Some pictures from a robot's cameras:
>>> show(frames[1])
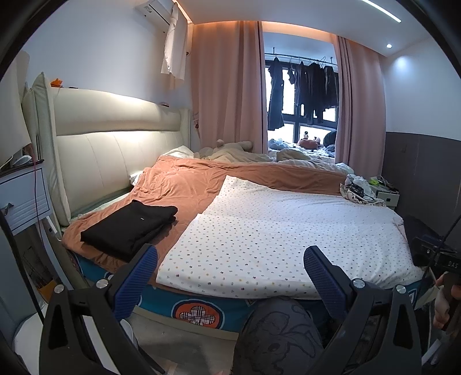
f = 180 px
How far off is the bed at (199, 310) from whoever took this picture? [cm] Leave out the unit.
45.0
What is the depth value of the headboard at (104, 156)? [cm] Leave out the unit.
77.2
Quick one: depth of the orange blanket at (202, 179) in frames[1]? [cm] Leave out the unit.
112.4
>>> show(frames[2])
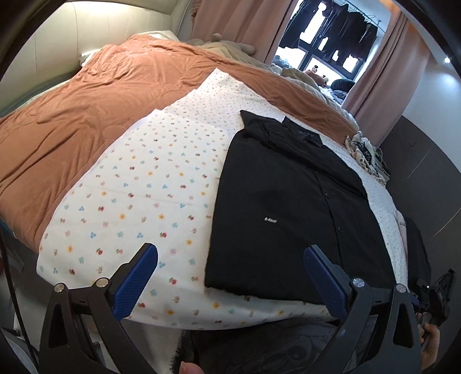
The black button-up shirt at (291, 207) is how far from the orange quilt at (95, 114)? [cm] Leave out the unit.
44.2
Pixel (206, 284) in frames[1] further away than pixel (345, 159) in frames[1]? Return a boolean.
false
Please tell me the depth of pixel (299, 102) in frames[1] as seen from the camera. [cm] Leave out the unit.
209.9
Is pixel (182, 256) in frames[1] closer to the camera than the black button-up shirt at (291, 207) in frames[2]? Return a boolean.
false
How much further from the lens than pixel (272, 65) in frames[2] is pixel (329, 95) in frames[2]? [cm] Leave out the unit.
26.1
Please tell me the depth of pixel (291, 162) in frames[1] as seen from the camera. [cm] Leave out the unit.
129.5
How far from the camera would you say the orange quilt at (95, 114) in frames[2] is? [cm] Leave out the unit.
27.8
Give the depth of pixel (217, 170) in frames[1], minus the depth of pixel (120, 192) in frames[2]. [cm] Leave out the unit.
101.5
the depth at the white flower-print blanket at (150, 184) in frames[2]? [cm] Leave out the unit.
22.7
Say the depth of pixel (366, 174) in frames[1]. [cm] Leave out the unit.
166.9
